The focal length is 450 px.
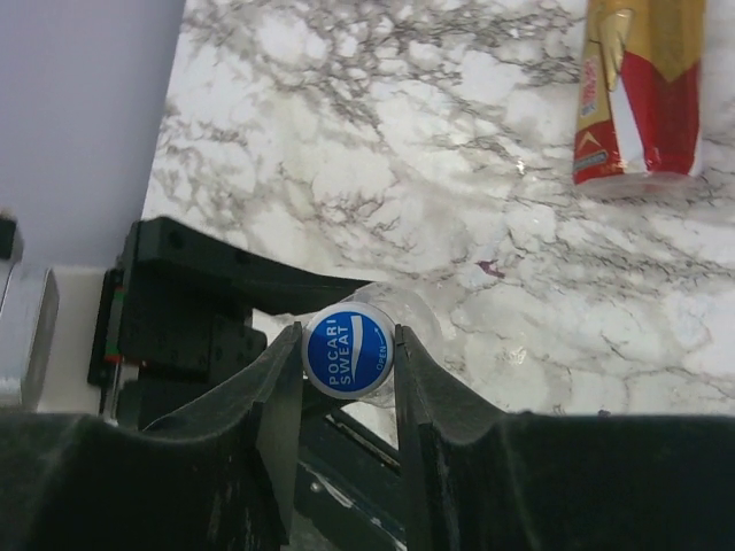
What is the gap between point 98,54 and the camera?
22.88 inches

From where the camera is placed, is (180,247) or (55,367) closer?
(55,367)

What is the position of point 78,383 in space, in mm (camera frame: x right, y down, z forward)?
(-110, 40, 167)

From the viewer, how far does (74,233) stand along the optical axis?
0.65 metres

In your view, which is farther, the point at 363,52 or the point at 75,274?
the point at 363,52

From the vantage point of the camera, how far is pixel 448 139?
412 millimetres

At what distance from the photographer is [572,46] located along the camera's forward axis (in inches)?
13.87

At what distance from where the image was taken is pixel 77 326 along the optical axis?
0.560 ft

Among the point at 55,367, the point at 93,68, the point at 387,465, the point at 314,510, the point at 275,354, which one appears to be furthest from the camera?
the point at 93,68

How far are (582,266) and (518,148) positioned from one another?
112 mm

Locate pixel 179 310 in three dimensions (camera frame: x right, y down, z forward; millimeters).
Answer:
(-87, 14, 204)

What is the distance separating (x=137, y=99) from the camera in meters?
0.64

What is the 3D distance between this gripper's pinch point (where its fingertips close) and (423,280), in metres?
0.29

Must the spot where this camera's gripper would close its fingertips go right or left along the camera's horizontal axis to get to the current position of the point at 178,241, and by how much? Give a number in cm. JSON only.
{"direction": "left", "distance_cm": 7.7}

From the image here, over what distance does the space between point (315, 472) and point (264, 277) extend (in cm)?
37.6

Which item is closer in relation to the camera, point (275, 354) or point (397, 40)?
point (275, 354)

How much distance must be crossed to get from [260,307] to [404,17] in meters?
0.34

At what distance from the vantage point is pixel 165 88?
0.66 metres

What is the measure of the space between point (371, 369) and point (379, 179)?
34.4 centimetres

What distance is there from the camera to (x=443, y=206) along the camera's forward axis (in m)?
0.42

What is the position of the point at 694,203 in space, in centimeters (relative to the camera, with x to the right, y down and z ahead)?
(22.9, -5.3, 31.6)

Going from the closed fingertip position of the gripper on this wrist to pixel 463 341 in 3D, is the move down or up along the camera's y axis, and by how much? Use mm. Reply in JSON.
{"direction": "down", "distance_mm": 38}

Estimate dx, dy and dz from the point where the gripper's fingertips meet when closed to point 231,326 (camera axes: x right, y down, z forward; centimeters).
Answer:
(-6.7, 0.5, 8.5)

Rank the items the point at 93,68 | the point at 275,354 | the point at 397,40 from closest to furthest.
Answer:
the point at 275,354
the point at 397,40
the point at 93,68

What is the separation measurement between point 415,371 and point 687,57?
0.29m

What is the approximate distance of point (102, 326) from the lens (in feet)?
0.59
